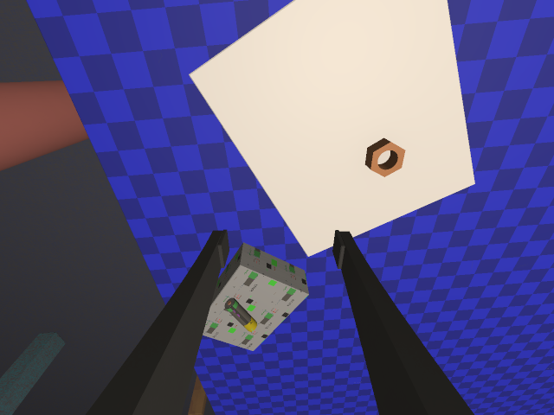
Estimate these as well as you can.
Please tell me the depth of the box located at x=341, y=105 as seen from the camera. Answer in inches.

about 7.2 inches

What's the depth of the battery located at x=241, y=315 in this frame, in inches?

about 10.8 inches

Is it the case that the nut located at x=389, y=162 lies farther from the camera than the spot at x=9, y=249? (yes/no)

no

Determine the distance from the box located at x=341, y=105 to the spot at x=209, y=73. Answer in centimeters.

about 10.1 centimeters

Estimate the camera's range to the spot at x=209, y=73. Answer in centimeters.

about 17.0 centimeters

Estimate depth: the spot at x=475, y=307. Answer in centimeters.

about 36.7 centimeters

